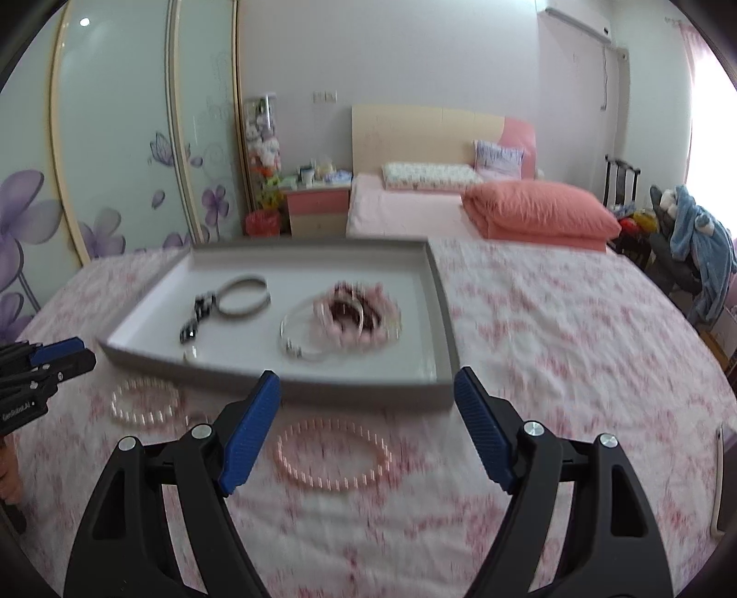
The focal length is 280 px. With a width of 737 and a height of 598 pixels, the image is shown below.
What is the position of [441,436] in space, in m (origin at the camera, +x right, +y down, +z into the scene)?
(0.047, 0.088, 0.163)

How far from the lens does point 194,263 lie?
1.137ft

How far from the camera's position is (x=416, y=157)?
1928 mm

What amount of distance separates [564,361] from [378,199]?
147.2 cm

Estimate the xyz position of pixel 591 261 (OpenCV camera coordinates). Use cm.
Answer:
(37.4, -6.3, 36.6)

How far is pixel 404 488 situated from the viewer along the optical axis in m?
0.136

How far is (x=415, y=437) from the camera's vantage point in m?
0.164

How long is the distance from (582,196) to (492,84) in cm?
135.4

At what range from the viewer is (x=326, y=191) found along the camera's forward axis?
181.8 cm

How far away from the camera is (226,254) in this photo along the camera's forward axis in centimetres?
34.6

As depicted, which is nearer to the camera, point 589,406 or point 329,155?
point 589,406

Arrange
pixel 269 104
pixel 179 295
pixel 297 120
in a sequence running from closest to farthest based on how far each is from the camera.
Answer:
1. pixel 179 295
2. pixel 269 104
3. pixel 297 120

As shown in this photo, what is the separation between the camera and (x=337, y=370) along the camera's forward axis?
0.212m

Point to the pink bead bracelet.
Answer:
[334, 453]

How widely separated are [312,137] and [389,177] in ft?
2.541

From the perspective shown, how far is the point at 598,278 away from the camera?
1.053ft

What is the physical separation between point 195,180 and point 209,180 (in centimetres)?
17.9

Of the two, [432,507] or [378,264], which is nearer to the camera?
[432,507]
